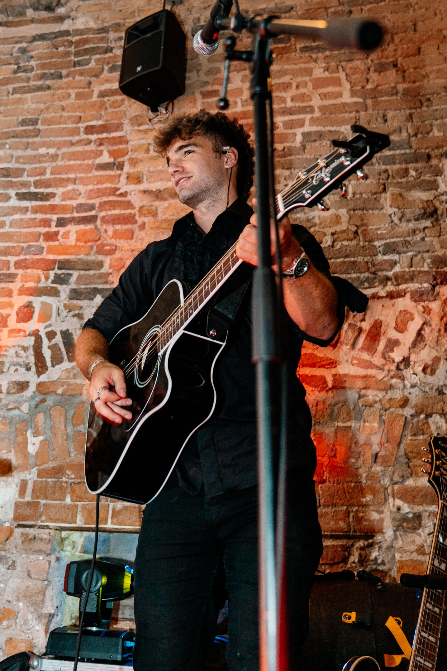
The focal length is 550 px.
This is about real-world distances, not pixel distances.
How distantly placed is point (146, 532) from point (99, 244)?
1602 millimetres

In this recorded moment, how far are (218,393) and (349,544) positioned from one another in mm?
1025

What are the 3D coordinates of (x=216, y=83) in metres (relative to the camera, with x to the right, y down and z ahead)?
(-0.04, -1.37, 2.97)

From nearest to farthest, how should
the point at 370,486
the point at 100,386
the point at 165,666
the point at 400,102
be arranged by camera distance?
the point at 165,666 < the point at 100,386 < the point at 370,486 < the point at 400,102

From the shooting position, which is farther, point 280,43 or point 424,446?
point 280,43

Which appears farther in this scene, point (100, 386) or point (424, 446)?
point (424, 446)

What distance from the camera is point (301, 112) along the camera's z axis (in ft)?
9.20

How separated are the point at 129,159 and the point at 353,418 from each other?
5.73ft

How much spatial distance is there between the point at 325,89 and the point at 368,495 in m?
1.99

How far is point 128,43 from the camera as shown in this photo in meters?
2.95

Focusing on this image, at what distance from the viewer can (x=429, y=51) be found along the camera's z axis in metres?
2.78

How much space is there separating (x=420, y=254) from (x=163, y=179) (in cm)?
132

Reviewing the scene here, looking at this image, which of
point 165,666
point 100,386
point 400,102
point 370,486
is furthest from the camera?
point 400,102

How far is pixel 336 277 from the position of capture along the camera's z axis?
5.80 ft

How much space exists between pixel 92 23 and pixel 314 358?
94.5 inches

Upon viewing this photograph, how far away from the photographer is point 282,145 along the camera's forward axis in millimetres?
2765

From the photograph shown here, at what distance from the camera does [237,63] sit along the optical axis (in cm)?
298

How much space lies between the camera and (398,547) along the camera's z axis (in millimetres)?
2197

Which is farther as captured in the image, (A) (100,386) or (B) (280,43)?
(B) (280,43)

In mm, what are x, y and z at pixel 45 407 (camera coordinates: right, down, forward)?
(-833, 337, 2597)

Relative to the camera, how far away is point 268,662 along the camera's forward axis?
0.66 m

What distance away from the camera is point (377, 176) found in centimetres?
263

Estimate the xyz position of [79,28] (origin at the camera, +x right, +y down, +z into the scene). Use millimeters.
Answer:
(-853, -1821, 3225)
